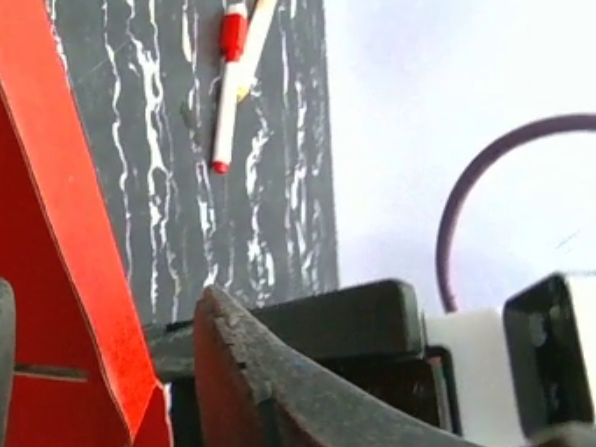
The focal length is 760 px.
From the lens, the point at (232, 335) is about 4.3 inches away.
As far as I can tell, the point at (584, 214) is 29.4 inches from the camera.
The point at (193, 21) appears at a camera distance of 17.0 inches.
The range from the camera to the point at (516, 390) is 9.6 inches.
The point at (109, 321) and the point at (232, 335) are 2.5 inches apart.
Measured from the camera, the point at (293, 72) is 25.0 inches away.
The z-distance from the camera to the point at (95, 309) is 6.2 inches.
